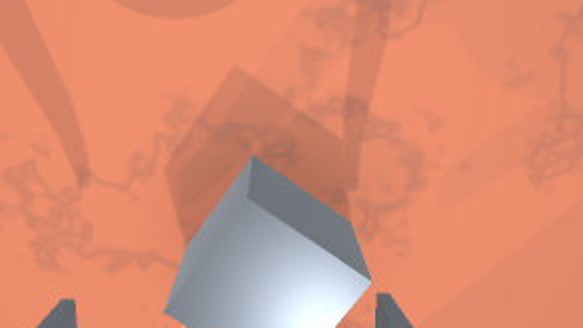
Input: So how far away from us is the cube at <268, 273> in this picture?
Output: 0.161 metres
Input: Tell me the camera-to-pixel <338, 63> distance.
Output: 0.188 metres
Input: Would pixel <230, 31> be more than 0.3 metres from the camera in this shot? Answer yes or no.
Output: no
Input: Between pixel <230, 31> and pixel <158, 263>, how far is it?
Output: 0.093 metres
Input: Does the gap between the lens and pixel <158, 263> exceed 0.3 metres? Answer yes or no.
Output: no
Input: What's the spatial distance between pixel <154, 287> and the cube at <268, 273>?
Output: 0.071 metres
